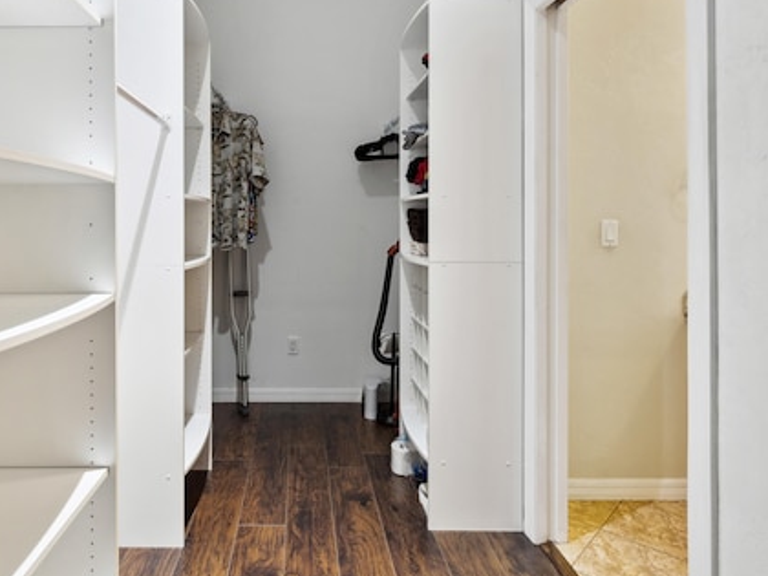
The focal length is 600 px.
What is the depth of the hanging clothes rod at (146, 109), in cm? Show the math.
Edge pixels: (115, 88), (170, 125)
Real size ≈ 21.3 cm
Apparent size = sqrt((170 - 115)^2 + (125 - 88)^2) = 66 px
Depth = focal length * real size / apparent size = 600 * 21.3 / 66 = 193.6 cm
